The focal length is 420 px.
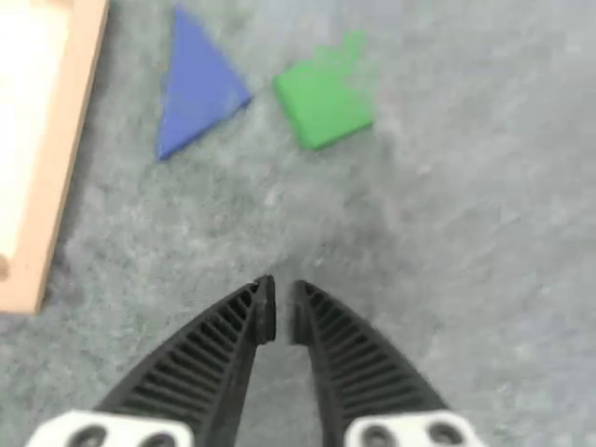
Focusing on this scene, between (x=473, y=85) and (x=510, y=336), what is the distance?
141 mm

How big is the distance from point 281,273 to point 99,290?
0.072m

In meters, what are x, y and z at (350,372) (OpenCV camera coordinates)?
(0.012, 0.033, 0.091)

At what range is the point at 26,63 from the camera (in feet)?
0.528

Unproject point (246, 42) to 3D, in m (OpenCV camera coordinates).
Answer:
(-0.022, -0.083, 0.199)

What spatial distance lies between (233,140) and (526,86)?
0.191 m

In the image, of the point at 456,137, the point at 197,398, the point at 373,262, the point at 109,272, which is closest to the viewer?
the point at 197,398

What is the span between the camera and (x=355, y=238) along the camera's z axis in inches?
7.84

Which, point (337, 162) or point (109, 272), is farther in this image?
point (337, 162)

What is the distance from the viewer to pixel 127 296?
0.524ft

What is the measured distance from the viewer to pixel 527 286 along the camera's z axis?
0.757ft

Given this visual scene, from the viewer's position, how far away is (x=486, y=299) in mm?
220

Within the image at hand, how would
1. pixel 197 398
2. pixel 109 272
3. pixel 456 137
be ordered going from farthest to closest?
pixel 456 137
pixel 109 272
pixel 197 398

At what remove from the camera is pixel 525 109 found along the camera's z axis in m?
0.257

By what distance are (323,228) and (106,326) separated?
0.319 ft

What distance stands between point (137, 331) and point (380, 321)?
0.346 ft

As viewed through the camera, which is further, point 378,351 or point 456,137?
point 456,137

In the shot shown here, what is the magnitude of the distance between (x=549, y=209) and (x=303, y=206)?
155mm

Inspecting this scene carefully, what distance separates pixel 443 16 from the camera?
9.75 inches

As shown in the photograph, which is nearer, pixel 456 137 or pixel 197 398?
pixel 197 398

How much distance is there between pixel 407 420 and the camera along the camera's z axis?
0.076m

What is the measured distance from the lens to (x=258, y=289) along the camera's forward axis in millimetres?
124

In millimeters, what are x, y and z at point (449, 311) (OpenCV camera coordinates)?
(77, 46, 210)
